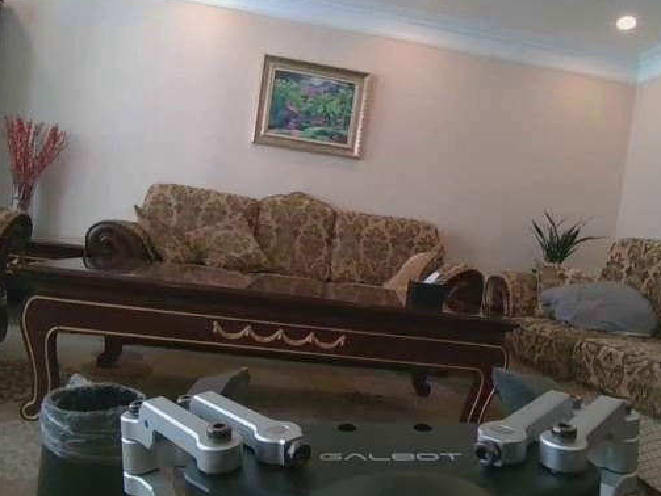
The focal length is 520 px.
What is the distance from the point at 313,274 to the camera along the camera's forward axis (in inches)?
134.60

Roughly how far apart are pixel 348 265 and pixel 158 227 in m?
1.251

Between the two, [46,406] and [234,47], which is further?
[234,47]

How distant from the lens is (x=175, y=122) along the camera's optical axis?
3.729 meters

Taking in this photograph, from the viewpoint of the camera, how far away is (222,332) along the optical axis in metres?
1.745

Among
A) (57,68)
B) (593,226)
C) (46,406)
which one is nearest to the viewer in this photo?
(46,406)

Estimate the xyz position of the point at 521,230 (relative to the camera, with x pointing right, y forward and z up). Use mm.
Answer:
(1495, 3991, 140)

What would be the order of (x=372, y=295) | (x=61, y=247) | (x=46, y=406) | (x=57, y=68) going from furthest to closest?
(x=57, y=68) > (x=61, y=247) > (x=372, y=295) > (x=46, y=406)

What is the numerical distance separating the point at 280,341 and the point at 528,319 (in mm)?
1376

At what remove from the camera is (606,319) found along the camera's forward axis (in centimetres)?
227.2

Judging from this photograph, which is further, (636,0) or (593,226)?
(593,226)

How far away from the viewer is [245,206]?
3503mm

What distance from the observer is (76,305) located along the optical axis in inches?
66.57

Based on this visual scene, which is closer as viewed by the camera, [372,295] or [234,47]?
[372,295]

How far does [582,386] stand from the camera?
1.950m

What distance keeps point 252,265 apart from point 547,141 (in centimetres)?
252.7

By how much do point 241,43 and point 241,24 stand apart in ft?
0.462

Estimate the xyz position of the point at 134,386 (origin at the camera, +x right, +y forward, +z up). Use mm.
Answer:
(-810, 2137, -575)

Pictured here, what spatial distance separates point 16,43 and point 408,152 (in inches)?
111.62

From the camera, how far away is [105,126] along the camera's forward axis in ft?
12.075

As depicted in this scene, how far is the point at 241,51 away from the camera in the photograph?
3763 millimetres

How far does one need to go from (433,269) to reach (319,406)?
118.8 centimetres

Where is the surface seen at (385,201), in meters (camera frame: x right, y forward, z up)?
(0.418, 3.895, 0.352)
